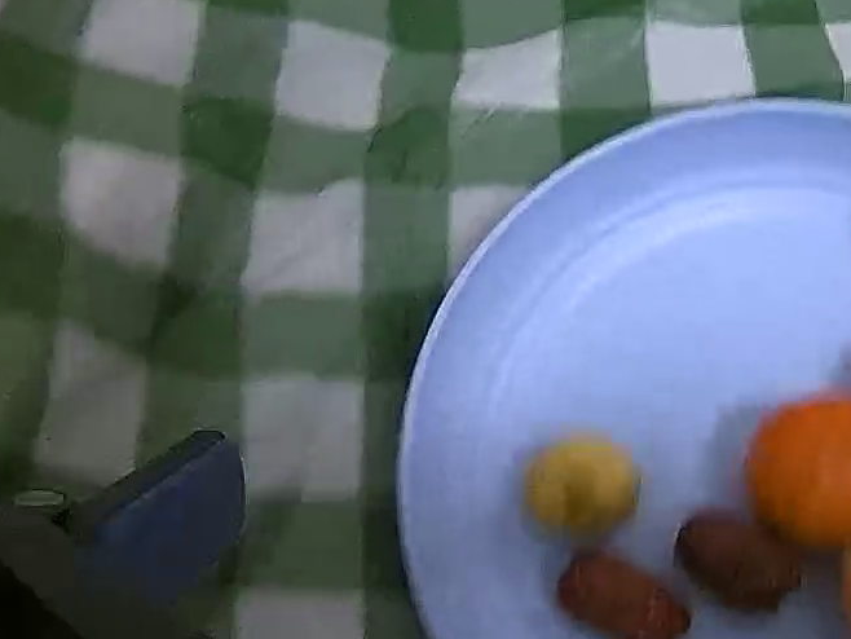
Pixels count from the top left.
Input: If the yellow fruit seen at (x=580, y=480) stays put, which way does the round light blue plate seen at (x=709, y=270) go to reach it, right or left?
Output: left
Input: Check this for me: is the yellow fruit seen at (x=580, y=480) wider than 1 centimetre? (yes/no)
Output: yes
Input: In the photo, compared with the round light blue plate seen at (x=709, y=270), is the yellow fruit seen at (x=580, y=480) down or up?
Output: down
